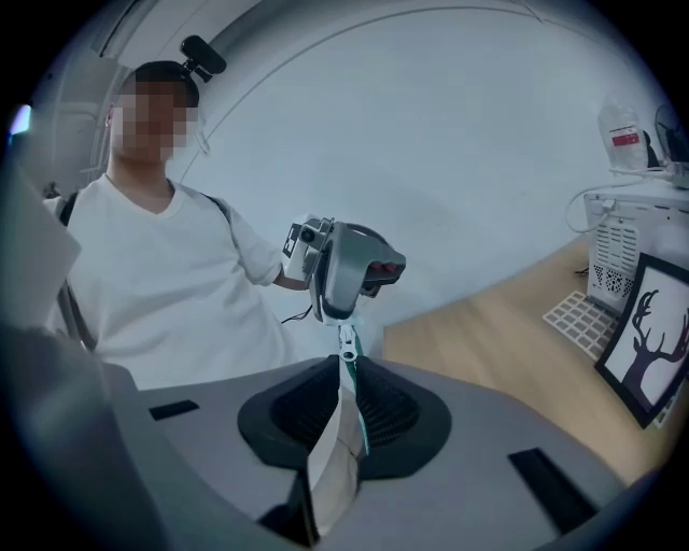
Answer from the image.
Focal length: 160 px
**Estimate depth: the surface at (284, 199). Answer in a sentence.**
The depth of the surface at (284, 199) is 26.3 in.

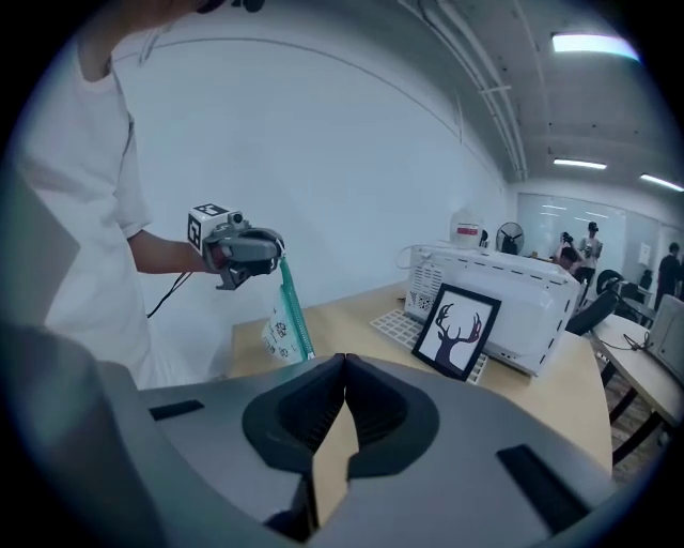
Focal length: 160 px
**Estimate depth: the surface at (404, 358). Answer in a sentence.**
The depth of the surface at (404, 358) is 15.2 in.

